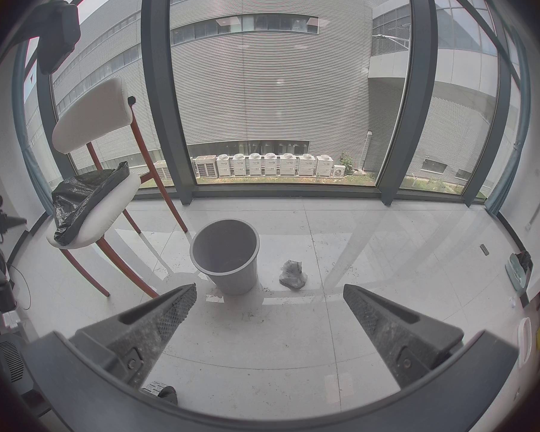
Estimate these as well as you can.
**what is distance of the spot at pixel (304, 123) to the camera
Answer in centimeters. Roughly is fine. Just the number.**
79

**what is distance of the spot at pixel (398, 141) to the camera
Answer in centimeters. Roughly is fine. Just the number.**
74

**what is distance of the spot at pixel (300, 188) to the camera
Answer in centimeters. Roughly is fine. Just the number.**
99

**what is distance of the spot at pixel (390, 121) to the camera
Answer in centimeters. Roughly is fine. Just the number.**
72

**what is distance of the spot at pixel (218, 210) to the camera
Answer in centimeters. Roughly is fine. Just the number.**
93

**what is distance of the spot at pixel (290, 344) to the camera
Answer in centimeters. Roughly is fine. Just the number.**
43

